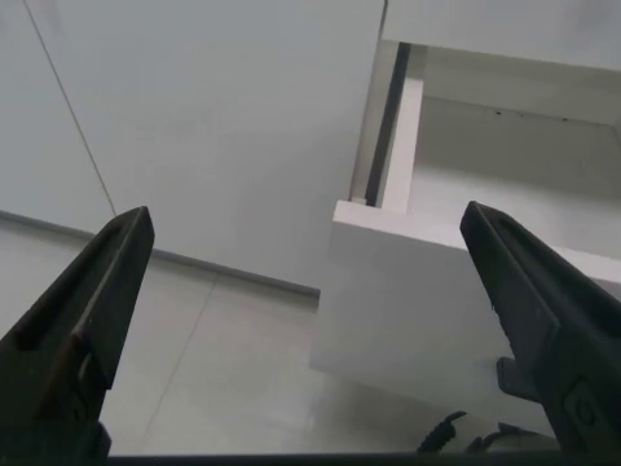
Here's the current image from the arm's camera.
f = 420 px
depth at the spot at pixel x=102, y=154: 23.2 inches.
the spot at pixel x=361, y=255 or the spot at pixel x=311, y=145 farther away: The spot at pixel x=311, y=145.
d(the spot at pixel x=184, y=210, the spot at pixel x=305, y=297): 12.0 inches.
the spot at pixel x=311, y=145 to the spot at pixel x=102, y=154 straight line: 12.3 inches.
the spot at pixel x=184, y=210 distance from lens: 25.4 inches.
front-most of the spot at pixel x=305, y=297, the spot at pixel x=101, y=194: The spot at pixel x=101, y=194.
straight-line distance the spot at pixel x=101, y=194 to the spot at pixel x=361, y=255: 21.7 inches.
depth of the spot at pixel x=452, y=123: 23.6 inches.
